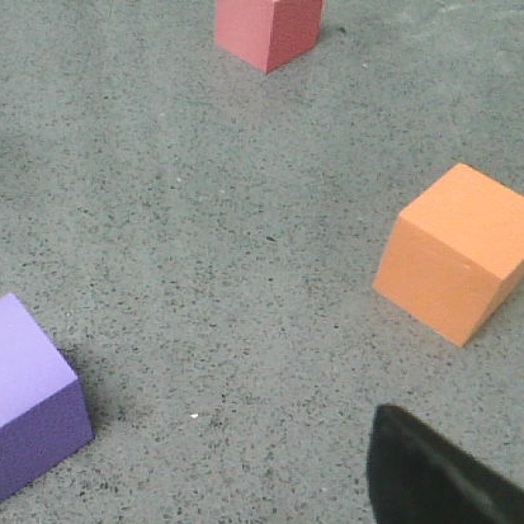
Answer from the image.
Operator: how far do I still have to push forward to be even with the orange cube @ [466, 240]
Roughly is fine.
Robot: Only counting the approach direction, the orange cube @ [466, 240] is forward of the fingertip plane by 21 centimetres.
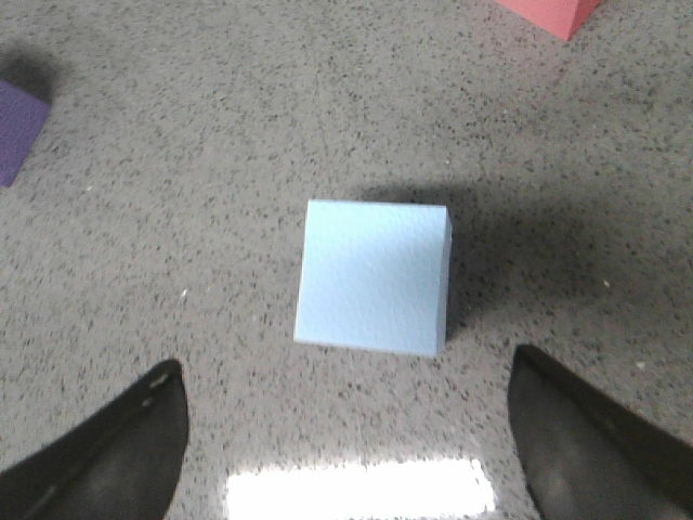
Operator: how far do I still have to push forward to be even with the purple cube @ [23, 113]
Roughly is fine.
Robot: Only counting the approach direction, the purple cube @ [23, 113] is forward of the fingertip plane by 24 centimetres.
